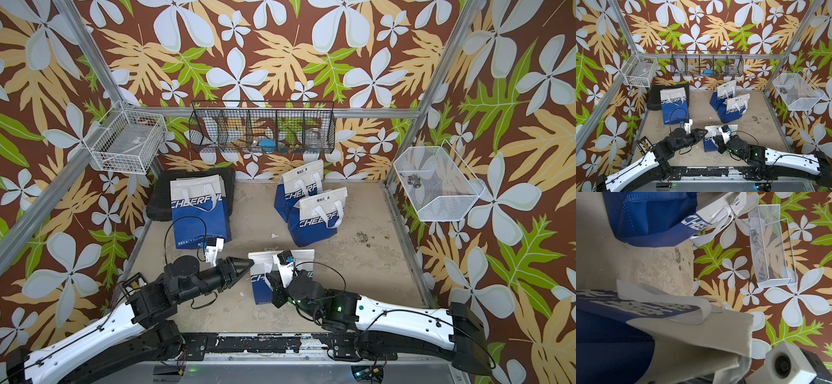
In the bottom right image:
What's the range from the camera to the spot at 593,262? No need to be exact. Write numbers in words. Answer: Twenty-eight centimetres.
Does the spot at 827,324 lie beyond 100 centimetres of the camera? (Y/N) Answer: N.
The spot at 754,282 from the spot at 802,378, distance? No need to be exact. Write numbers in words. Answer: Sixty-one centimetres.
Estimate the real-world distance between the spot at 651,194 and the spot at 729,249. No need to be exact. Write numbers in words. Answer: Fifty-three centimetres.
I'd like the distance from the camera to the spot at 651,194. No need to be exact. Write numbers in words. Answer: Thirty centimetres.
What is the depth value of the spot at 802,378? No need to be exact. Write numbers in words. Answer: Thirteen centimetres.
